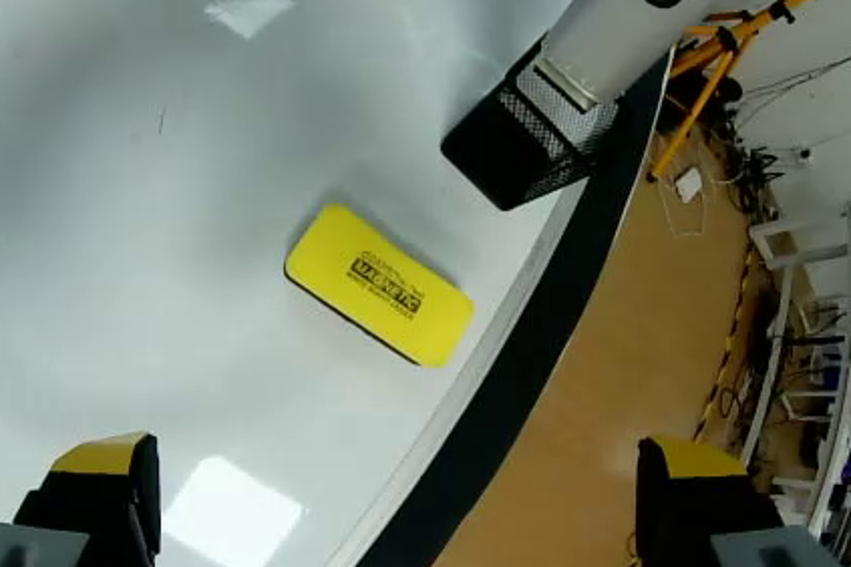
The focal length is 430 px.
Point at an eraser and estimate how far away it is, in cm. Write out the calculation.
Pixel: (379, 280)
Edges: (302, 232), (461, 341)
Size in pixels = sqrt((461 - 302)**2 + (341 - 232)**2) = 193 px
Physical size ~ 11.3 cm
Distance from the camera = focal length * physical size / size in pixels = 430 * 11.3 / 193 = 25.2 cm
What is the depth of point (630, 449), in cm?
129.3
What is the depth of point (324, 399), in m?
0.243
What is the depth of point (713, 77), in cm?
119.1
